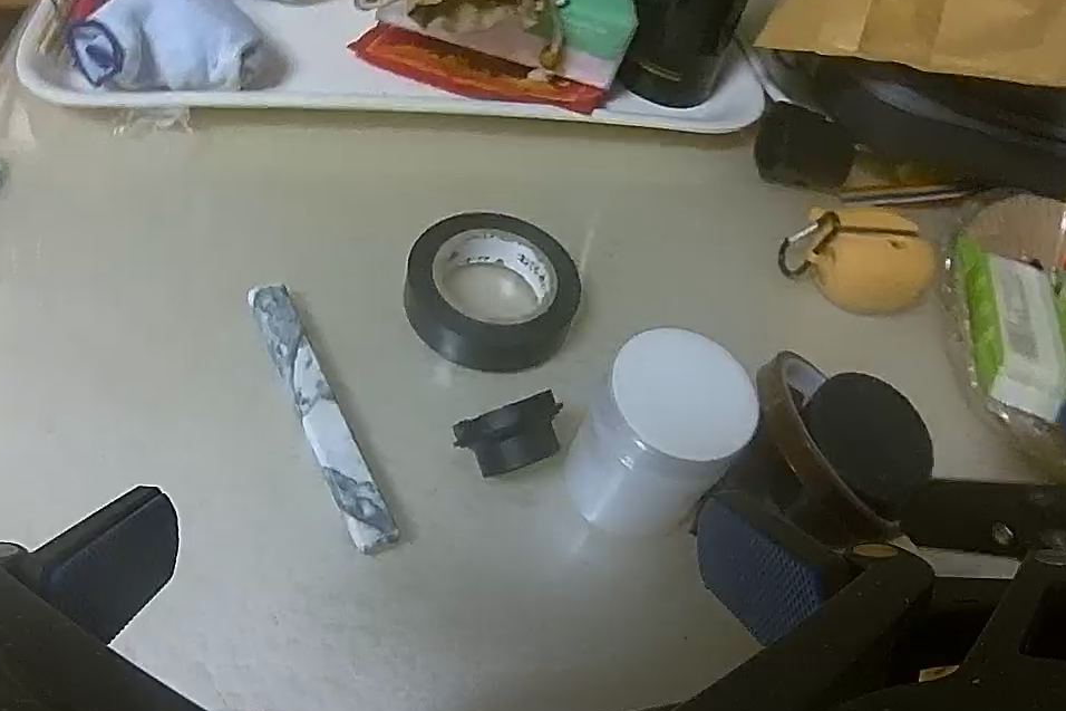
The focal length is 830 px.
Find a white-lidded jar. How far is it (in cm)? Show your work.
Position in the image: (671, 419)
Endpoints: (593, 400), (724, 471)
Span in pixels = √((724 - 593)² + (471 - 400)²) = 149 px
Real span ≈ 4.8 cm
Depth = focal length · real span / span in pixels = 830 · 4.8 / 149 = 26.7 cm
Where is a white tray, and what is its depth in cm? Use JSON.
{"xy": [319, 76], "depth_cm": 42.6}
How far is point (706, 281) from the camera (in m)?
0.38
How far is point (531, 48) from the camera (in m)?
0.42
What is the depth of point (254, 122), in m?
0.40
